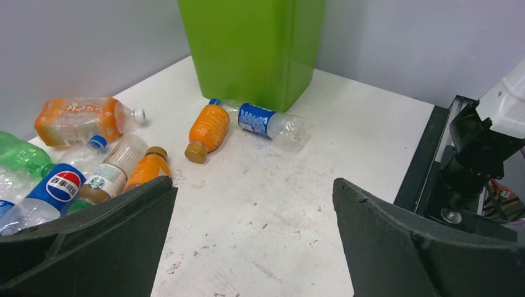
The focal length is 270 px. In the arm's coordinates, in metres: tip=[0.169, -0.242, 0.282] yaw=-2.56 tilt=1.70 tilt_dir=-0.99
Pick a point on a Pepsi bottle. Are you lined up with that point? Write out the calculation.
Pepsi bottle: pixel (46, 202)
Where the gripper would land if lowered straight down: below the picture
Offset right in the picture ≈ -0.328 m
Offset up in the picture ≈ 0.142 m
Picture right, in the arm's axes = (cos(yaw), sin(yaw)) = (cos(-2.56), sin(-2.56)) = (-0.836, -0.549)
Picture up, in the arm's axes = (-sin(yaw), cos(yaw)) = (0.549, -0.836)
Move = offset right × picture right + offset up × picture up = -0.328 × (-0.836, -0.549) + 0.142 × (0.549, -0.836) = (0.352, 0.061) m
Goal = tip + move = (0.169, -0.242) + (0.352, 0.061) = (0.521, -0.181) m
Length of the move = √(0.352² + 0.061²) = 0.357 m
Lined up (within 0.02 m)? 0.357 ≥ 0.02, so no
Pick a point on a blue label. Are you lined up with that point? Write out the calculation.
Blue label: pixel (254, 114)
Where the gripper would land if lowered straight down: below the picture
Offset right in the picture ≈ -0.014 m
Offset up in the picture ≈ 0.352 m
Picture right, in the arm's axes = (cos(yaw), sin(yaw)) = (cos(-2.56), sin(-2.56)) = (-0.836, -0.549)
Picture up, in the arm's axes = (-sin(yaw), cos(yaw)) = (0.549, -0.836)
Move = offset right × picture right + offset up × picture up = -0.014 × (-0.836, -0.549) + 0.352 × (0.549, -0.836) = (0.205, -0.287) m
Goal = tip + move = (0.169, -0.242) + (0.205, -0.287) = (0.374, -0.529) m
Length of the move = √(0.205² + (-0.287)²) = 0.353 m
Lined up (within 0.02 m)? 0.353 ≥ 0.02, so no
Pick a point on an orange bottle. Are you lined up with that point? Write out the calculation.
Orange bottle: pixel (208, 129)
Where the gripper would land if lowered straight down: below the picture
Offset right in the picture ≈ -0.100 m
Offset up in the picture ≈ 0.309 m
Picture right, in the arm's axes = (cos(yaw), sin(yaw)) = (cos(-2.56), sin(-2.56)) = (-0.836, -0.549)
Picture up, in the arm's axes = (-sin(yaw), cos(yaw)) = (0.549, -0.836)
Move = offset right × picture right + offset up × picture up = -0.100 × (-0.836, -0.549) + 0.309 × (0.549, -0.836) = (0.253, -0.203) m
Goal = tip + move = (0.169, -0.242) + (0.253, -0.203) = (0.422, -0.445) m
Length of the move = √(0.253² + (-0.203)²) = 0.324 m
Lined up (within 0.02 m)? 0.324 ≥ 0.02, so no
